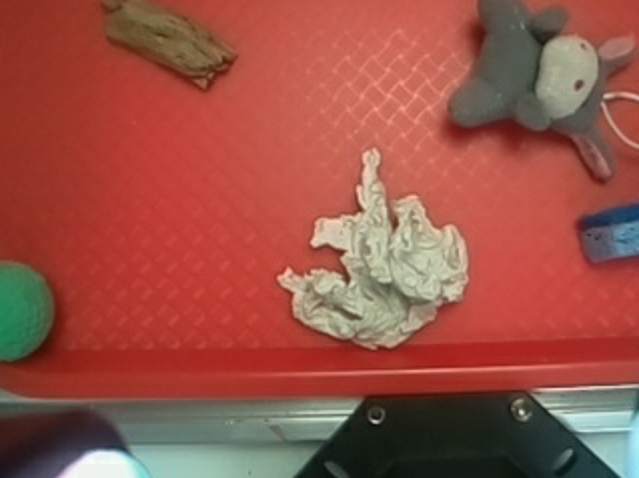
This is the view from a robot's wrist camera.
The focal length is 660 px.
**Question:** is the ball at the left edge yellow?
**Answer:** No, the ball at the left edge is green.

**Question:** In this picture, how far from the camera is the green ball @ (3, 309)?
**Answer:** The depth is 10.5 in.

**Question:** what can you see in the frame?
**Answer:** A red tray holding a crumpled whitish paper, a grey plush toy, a green ball, a blue block and a brown crumpled piece, with part of a black gripper at the bottom.

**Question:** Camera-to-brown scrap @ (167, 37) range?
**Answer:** Somewhere near 11.1 in.

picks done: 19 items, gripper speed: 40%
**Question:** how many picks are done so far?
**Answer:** 19 items

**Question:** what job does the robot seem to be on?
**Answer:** Probably picking items from a tray

